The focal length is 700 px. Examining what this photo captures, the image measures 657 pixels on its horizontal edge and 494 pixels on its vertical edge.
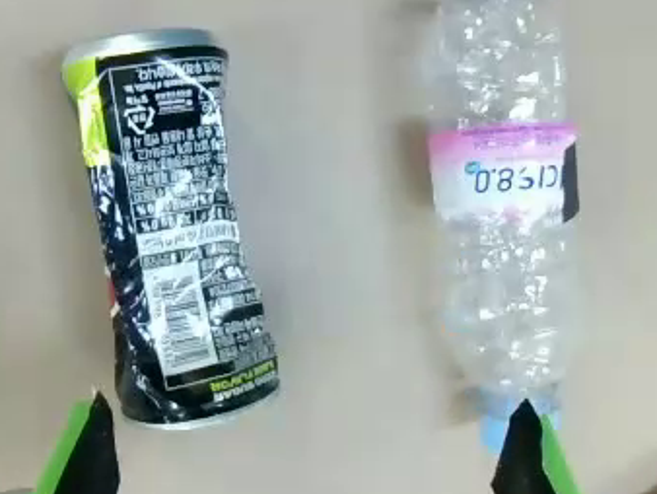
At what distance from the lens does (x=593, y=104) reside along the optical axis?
0.32m

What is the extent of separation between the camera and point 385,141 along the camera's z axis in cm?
27.5

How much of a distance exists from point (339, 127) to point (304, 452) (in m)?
0.12

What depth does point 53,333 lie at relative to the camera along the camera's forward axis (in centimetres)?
22.3

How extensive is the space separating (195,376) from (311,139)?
0.336 feet

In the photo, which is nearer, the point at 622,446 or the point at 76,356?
the point at 76,356

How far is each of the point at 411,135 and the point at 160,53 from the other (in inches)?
4.50

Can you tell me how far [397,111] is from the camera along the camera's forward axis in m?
0.28

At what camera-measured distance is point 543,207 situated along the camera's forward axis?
26.5 cm

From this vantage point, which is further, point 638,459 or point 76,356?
point 638,459

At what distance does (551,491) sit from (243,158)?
17.0 centimetres

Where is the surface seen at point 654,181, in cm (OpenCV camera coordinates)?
(17.1, -3.5, 34.3)

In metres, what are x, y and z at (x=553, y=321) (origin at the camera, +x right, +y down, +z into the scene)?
(0.091, 0.029, 0.274)

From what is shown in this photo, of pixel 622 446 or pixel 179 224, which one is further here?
pixel 622 446

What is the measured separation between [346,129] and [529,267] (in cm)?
8.9

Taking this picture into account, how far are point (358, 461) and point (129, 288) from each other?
12.3 centimetres

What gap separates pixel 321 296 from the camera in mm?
264

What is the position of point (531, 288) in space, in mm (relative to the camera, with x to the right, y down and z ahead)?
(81, 16, 270)

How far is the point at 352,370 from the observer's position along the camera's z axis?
0.27 meters

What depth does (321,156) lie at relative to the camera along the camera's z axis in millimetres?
263

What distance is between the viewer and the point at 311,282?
262mm
